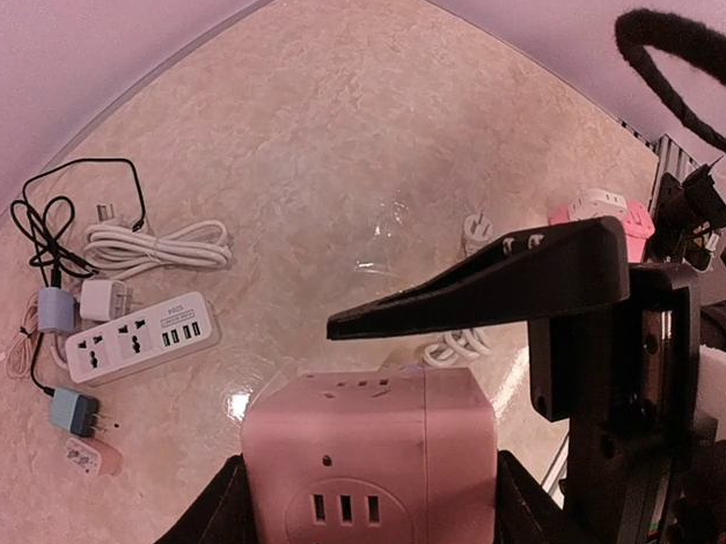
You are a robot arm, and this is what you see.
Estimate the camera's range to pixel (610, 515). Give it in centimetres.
8.8cm
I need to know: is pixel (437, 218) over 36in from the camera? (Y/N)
N
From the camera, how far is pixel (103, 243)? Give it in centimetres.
36.5cm
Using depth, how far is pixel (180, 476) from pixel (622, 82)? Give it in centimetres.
88.5cm
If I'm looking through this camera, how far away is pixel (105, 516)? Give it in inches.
11.8in
